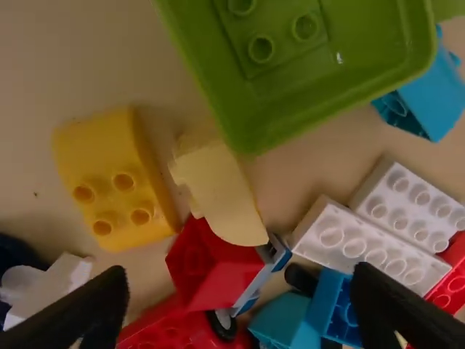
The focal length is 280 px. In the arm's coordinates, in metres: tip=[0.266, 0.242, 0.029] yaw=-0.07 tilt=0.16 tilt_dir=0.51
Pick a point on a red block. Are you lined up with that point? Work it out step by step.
Red block: at (203, 262)
Going straight down, the gripper lands at: (229, 228)
Gap right in the image ≈ -0.013 m
Gap up in the image ≈ -0.021 m
Image right, in the arm's axes = (cos(yaw), sin(yaw)) = (cos(-0.07), sin(-0.07)) = (0.998, -0.070)
Image up, in the arm's axes = (-sin(yaw), cos(yaw)) = (0.070, 0.998)
Move = gap right · image right + gap up · image up = -0.013 · (0.998, -0.070) + (-0.021) · (0.070, 0.998) = (-0.014, -0.020) m
Goal = tip + move = (0.266, 0.242) + (-0.014, -0.020) = (0.252, 0.222) m
Length of the move = √((-0.014)² + (-0.020)²) = 0.024 m
Lined up (within 0.02 m)? 0.024 ≥ 0.02, so no
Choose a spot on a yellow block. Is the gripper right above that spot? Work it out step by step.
Yellow block: at (116, 179)
Going straight down, the gripper lands at: (229, 228)
Gap right in the image ≈ -0.047 m
Gap up in the image ≈ 0.023 m
Image right, in the arm's axes = (cos(yaw), sin(yaw)) = (cos(-0.07), sin(-0.07)) = (0.998, -0.070)
Image up, in the arm's axes = (-sin(yaw), cos(yaw)) = (0.070, 0.998)
Move = gap right · image right + gap up · image up = -0.047 · (0.998, -0.070) + 0.023 · (0.070, 0.998) = (-0.045, 0.026) m
Goal = tip + move = (0.266, 0.242) + (-0.045, 0.026) = (0.221, 0.268) m
Length of the move = √((-0.045)² + 0.026²) = 0.052 m
Lined up (within 0.02 m)? 0.052 ≥ 0.02, so no
